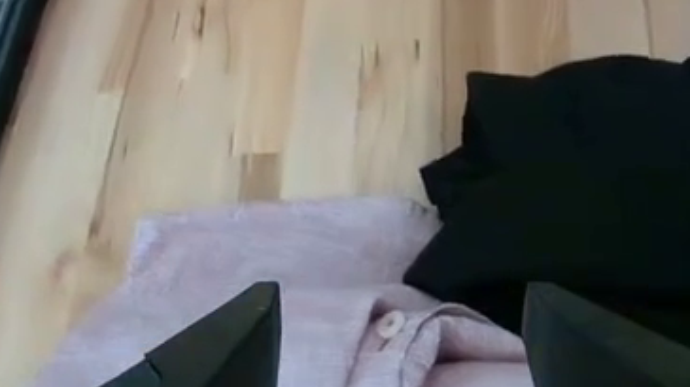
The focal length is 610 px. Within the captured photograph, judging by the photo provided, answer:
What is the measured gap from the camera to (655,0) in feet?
1.22

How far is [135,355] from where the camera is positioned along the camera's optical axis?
0.964 ft

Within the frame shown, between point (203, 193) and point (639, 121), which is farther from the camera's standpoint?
point (203, 193)

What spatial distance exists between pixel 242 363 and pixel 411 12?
37.1 cm

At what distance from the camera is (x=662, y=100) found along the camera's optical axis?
26.8 cm

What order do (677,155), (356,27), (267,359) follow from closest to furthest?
(267,359) < (677,155) < (356,27)

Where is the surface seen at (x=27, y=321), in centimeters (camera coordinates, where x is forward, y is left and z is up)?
(38.8, 20.2, -8.2)

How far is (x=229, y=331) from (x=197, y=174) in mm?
333

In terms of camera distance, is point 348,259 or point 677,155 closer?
point 677,155

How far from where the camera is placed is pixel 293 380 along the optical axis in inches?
9.79

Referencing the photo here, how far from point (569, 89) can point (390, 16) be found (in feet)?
0.54

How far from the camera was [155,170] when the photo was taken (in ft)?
1.35

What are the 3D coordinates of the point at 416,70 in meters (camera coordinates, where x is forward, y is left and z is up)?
(0.394, -0.046, 0.079)

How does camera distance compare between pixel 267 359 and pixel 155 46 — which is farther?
pixel 155 46

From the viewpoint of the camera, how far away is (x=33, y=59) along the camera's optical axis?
48.7cm

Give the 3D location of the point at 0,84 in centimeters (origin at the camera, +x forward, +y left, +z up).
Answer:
(46.8, 26.2, 8.3)

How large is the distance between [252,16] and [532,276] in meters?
0.29

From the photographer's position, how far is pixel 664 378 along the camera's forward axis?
0.221ft

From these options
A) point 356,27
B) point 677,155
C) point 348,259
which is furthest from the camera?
point 356,27

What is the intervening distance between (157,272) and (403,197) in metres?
0.16

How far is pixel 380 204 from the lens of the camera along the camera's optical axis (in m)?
0.35

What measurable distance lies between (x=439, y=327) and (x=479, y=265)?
1.47 inches

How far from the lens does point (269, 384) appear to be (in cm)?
9.2
